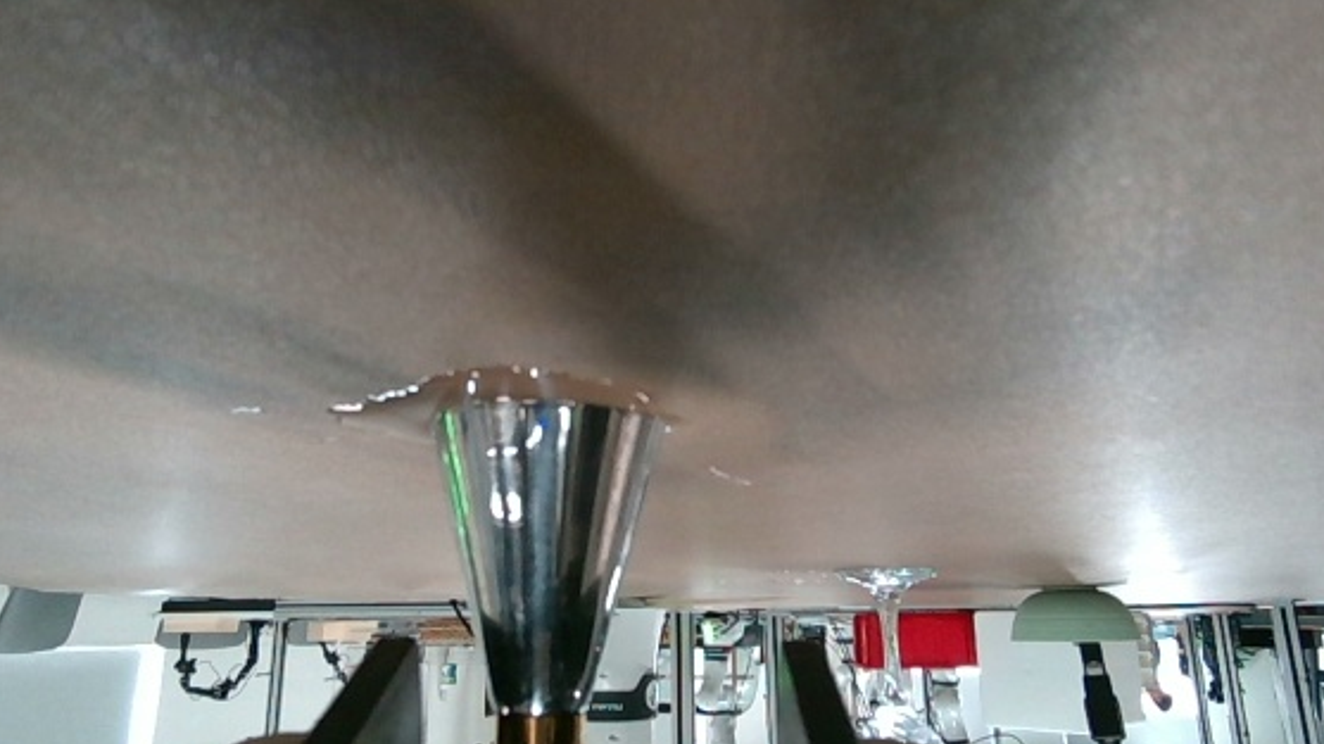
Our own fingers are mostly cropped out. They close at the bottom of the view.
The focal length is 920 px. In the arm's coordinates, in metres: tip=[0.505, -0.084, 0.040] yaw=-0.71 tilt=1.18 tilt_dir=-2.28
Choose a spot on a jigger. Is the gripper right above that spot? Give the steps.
Jigger: at (540, 502)
Where the gripper would land: (594, 448)
Gap right in the image ~ -0.005 m
Gap up in the image ~ 0.034 m (measured parallel to the ground, though from here the point appears below the landing spot)
Image right, in the arm's axes = (cos(yaw), sin(yaw)) = (cos(-0.71), sin(-0.71)) = (0.758, -0.652)
Image up, in the arm's axes = (-sin(yaw), cos(yaw)) = (0.652, 0.758)
Move = gap right * image right + gap up * image up = -0.005 * (0.758, -0.652) + 0.034 * (0.652, 0.758) = (0.018, 0.029) m
Goal = tip + move = (0.505, -0.084) + (0.018, 0.029) = (0.523, -0.055) m
Distance to move = sqrt(0.018**2 + 0.029**2) = 0.034 m
Lined up (within 0.02 m)? 0.034 >= 0.02, so no
